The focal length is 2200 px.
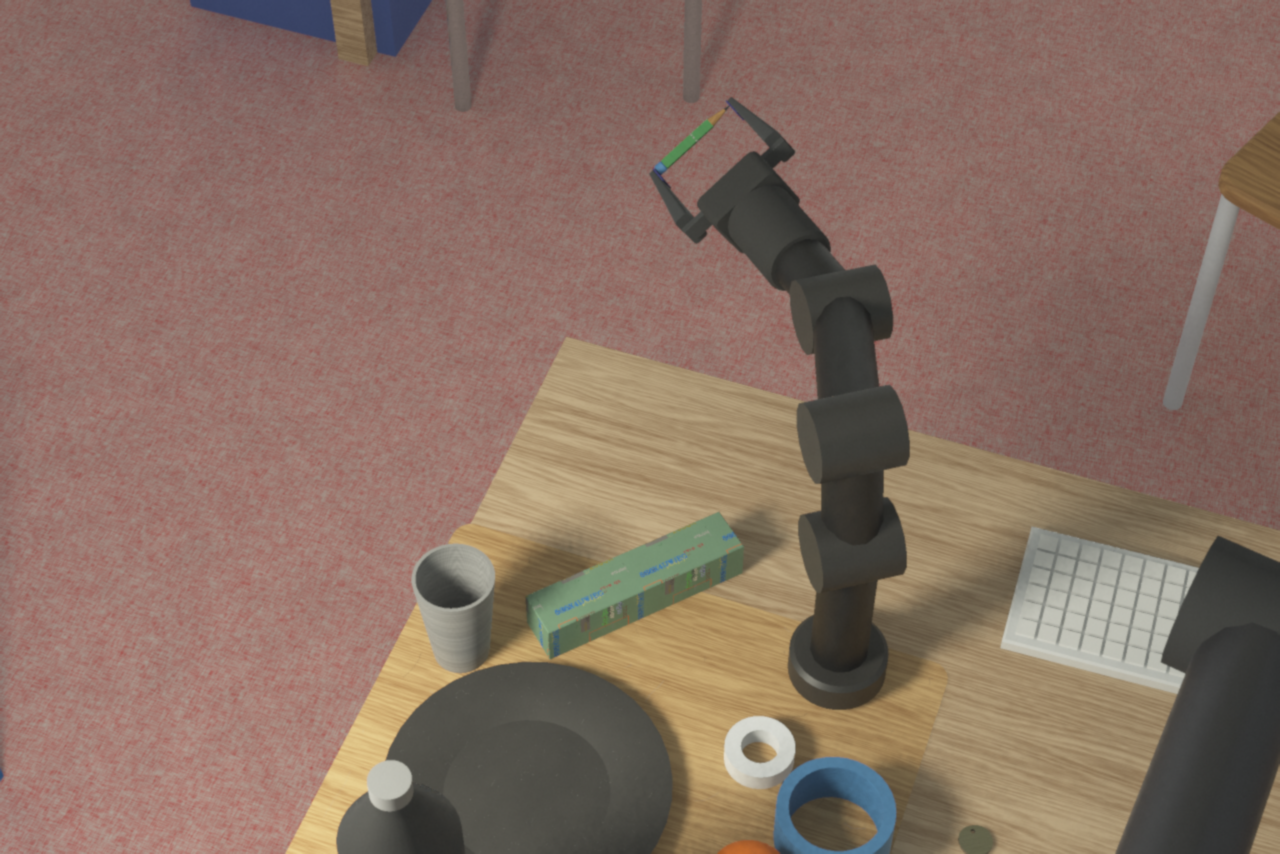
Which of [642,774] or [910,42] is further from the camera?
[910,42]

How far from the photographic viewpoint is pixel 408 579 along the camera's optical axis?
120.37 inches

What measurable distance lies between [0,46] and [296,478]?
1110mm

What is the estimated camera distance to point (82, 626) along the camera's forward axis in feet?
9.871

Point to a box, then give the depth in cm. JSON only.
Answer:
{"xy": [634, 585], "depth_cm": 190.4}

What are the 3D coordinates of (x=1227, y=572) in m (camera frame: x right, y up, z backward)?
(0.368, -0.091, -1.381)

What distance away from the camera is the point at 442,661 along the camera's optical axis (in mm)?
1889

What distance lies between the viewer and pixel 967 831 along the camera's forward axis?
5.896 feet

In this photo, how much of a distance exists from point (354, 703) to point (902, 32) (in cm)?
158.2

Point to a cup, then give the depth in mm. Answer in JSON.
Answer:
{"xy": [454, 588], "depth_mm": 1886}

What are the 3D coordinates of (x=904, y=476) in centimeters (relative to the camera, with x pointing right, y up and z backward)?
(24.4, -4.6, -203.3)

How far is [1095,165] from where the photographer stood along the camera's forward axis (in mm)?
3574

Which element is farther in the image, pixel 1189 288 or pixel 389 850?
pixel 1189 288

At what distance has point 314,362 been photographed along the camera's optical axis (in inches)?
130.30

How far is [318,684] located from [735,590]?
44.87 inches

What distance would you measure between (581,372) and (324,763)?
971 mm

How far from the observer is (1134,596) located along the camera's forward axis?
1.927 metres

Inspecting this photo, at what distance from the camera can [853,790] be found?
1802 mm

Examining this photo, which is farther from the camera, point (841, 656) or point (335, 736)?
point (335, 736)
